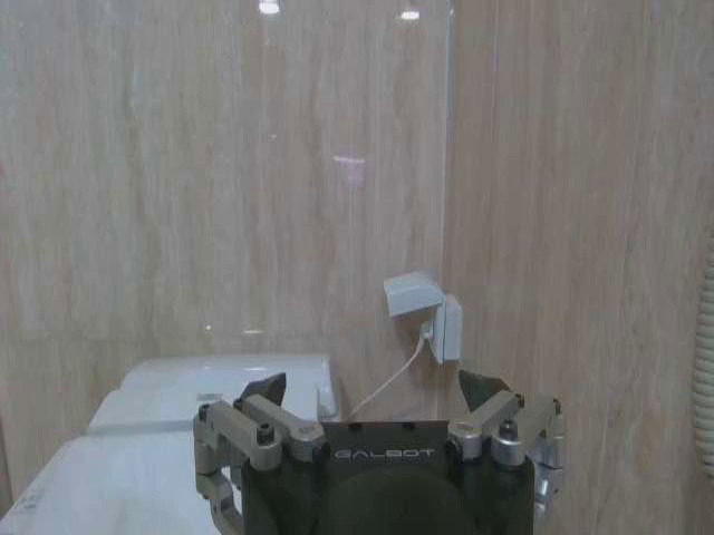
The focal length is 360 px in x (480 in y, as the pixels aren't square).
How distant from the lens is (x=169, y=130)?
81.2 cm

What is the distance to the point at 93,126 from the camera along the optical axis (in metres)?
0.806

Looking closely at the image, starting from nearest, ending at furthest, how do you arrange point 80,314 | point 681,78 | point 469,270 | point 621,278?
1. point 681,78
2. point 621,278
3. point 469,270
4. point 80,314

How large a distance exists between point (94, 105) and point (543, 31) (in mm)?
897

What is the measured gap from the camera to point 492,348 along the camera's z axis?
638mm

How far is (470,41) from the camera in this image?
29.03 inches

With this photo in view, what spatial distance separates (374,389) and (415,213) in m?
0.344

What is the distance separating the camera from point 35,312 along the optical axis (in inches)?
33.59

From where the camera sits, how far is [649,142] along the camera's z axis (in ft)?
1.098

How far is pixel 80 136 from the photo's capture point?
808mm

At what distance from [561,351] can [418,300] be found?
32.0 cm

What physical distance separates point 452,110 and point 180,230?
656mm

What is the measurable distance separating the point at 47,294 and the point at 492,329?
0.990 m

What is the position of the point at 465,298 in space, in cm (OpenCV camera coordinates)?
(21.7, 4.0, 74.2)

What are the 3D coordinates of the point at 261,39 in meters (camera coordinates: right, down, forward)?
(-0.217, -0.386, 0.803)

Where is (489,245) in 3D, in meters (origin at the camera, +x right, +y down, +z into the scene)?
(0.231, -0.035, 0.648)

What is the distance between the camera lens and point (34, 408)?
34.73 inches

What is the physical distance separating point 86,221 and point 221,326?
35.0 centimetres

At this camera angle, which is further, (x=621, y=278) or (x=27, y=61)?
(x=27, y=61)

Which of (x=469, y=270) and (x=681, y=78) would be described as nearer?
(x=681, y=78)

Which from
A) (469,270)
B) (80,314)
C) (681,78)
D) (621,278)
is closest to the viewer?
(681,78)

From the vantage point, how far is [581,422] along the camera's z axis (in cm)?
41.7

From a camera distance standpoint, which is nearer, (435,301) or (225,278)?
(435,301)
